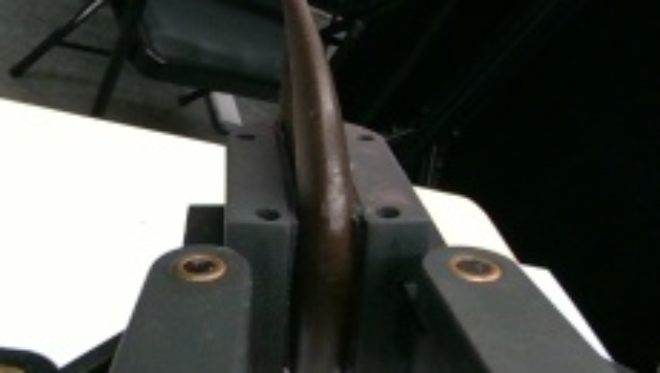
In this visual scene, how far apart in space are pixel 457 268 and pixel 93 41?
1.511m

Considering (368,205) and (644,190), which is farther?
(644,190)

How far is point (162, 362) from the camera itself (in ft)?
0.197

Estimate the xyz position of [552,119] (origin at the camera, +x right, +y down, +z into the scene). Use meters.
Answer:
(0.454, -0.140, 1.343)

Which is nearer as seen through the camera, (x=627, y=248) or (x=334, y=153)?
(x=334, y=153)

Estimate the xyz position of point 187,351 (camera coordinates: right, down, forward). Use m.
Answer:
(-0.014, 0.017, 0.062)

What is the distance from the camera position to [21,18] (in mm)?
1398

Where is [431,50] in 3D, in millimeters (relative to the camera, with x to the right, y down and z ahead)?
(220, -302, 1406)

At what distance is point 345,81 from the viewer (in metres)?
1.454

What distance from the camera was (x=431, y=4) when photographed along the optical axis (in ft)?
4.360

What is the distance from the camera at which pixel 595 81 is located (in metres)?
1.285

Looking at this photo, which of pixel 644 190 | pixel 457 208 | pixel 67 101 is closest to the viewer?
pixel 457 208

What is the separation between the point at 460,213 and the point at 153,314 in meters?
0.551

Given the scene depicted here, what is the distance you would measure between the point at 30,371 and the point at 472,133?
1.468 metres

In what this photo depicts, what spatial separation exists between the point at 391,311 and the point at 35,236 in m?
0.241

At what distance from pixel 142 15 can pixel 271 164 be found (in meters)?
0.882

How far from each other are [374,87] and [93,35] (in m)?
0.682

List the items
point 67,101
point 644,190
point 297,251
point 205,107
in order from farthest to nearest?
point 205,107 → point 67,101 → point 644,190 → point 297,251

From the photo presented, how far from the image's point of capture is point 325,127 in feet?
0.308

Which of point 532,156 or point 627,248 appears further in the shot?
point 532,156

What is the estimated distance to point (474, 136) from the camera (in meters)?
1.472

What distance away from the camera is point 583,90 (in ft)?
4.262

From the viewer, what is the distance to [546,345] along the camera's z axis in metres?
0.066
